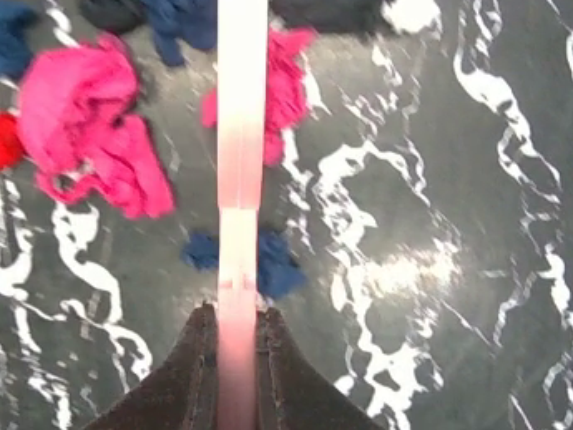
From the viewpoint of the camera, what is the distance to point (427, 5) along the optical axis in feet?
1.021

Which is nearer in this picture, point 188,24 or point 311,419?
point 311,419

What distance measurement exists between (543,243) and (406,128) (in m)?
0.094

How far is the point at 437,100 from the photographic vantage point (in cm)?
33.1

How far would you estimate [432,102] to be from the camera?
331mm

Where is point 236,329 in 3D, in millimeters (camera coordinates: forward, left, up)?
(118, 9, -21)

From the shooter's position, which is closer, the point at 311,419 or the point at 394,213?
the point at 311,419

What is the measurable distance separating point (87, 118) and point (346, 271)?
0.494 feet

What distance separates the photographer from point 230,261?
12.0 cm

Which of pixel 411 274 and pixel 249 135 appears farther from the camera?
pixel 411 274

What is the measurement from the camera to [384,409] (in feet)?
1.162

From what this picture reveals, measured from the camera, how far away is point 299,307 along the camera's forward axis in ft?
1.129

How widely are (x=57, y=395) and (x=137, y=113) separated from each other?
0.160 metres

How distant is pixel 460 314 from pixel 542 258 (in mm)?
51

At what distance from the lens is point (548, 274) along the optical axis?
346 mm

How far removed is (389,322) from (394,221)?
0.054 meters

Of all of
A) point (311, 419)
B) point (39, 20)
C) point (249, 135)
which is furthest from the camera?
point (39, 20)

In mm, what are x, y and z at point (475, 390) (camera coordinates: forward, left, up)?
(354, -102, -95)

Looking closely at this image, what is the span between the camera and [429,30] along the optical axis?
32.6 cm

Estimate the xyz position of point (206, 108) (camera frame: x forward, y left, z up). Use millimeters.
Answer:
(327, 40, 53)

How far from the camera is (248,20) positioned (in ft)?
0.393

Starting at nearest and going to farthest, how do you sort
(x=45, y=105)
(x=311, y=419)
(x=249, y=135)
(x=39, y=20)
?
1. (x=311, y=419)
2. (x=249, y=135)
3. (x=45, y=105)
4. (x=39, y=20)

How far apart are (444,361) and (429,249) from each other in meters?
0.062
